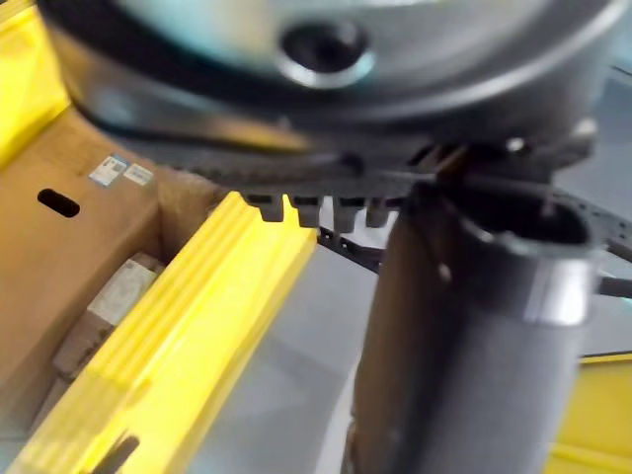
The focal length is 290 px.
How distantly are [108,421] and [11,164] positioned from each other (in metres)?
0.531

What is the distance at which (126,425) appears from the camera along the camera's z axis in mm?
257

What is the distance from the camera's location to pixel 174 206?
500 millimetres

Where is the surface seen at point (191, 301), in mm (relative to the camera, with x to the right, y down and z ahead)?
(-125, 42, 266)

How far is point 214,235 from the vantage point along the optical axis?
288 millimetres

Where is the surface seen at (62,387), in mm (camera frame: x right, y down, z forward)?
(-401, 198, 438)

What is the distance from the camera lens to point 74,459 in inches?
8.56

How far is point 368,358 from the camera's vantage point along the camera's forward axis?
0.076m

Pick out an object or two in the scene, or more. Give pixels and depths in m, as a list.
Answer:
- top board (69,227): 0.457 m

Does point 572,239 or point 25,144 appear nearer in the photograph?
point 572,239

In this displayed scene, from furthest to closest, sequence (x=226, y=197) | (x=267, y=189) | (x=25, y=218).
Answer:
(x=25, y=218), (x=226, y=197), (x=267, y=189)

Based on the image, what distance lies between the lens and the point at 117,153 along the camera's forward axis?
0.503m

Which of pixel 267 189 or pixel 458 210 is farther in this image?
pixel 267 189

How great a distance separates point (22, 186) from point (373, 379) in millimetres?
671

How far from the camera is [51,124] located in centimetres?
51.3

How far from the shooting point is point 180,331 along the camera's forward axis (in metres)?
0.265

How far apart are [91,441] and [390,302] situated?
0.932 ft

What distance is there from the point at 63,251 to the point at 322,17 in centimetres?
57.3
